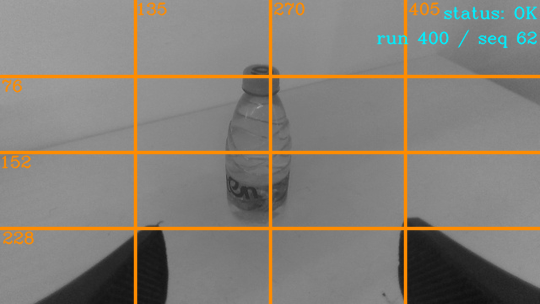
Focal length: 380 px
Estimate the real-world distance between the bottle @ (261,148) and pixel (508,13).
68.2 centimeters
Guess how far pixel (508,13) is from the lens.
74.6 centimeters
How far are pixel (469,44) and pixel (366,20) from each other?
32.6 centimeters
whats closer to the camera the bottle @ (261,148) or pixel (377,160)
the bottle @ (261,148)
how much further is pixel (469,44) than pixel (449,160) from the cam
31.7 centimeters
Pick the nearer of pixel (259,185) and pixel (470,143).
pixel (259,185)
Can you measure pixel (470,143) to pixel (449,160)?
5.6 centimeters
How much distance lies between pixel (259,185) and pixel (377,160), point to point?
22.0 centimeters
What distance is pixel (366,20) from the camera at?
65.2 centimeters
